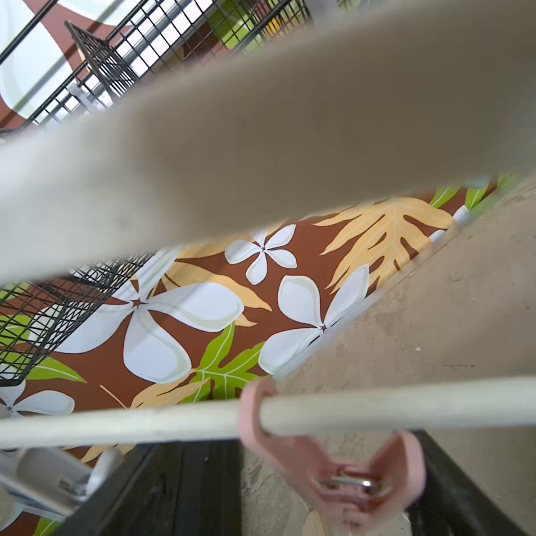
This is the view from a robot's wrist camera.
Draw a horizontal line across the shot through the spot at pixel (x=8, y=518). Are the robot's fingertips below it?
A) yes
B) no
B
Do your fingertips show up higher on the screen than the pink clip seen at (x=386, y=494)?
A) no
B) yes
B
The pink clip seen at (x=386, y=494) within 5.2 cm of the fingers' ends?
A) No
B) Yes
B
